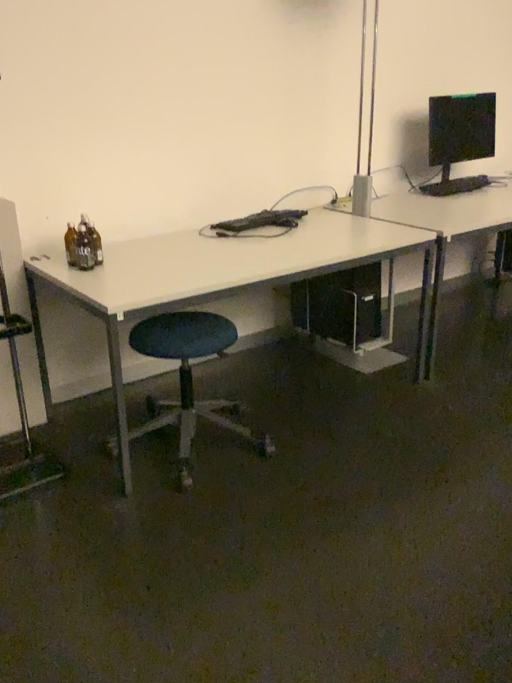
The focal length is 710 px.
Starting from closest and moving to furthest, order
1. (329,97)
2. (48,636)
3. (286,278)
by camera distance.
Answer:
(48,636) < (286,278) < (329,97)

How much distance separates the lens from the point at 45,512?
8.04ft

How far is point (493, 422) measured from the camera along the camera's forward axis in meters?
3.04

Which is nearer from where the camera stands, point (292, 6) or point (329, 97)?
point (292, 6)

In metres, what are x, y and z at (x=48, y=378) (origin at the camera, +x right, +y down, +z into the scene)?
(-0.94, 0.17, 3.20)

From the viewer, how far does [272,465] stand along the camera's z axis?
2751 mm

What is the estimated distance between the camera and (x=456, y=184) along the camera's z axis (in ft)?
13.6

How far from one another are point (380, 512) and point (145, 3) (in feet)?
7.46

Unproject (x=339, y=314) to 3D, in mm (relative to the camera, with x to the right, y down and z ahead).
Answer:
(427, -135, 3649)

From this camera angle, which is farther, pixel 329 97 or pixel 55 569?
pixel 329 97

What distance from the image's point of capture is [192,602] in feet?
6.69

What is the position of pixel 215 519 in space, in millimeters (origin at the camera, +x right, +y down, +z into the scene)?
(-138, 609, 2424)

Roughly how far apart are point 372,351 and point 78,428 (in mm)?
1487

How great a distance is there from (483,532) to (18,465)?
172cm

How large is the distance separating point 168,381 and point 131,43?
148cm

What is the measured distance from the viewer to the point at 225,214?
3589 millimetres

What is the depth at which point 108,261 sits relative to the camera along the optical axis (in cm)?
277

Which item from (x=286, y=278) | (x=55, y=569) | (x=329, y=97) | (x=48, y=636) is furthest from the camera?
(x=329, y=97)

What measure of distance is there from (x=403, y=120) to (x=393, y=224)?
1135 millimetres

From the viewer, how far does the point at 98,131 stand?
10.1ft

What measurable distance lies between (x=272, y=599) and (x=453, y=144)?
2920 mm

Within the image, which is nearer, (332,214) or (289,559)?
(289,559)

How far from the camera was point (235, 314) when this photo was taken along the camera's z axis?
3831 mm
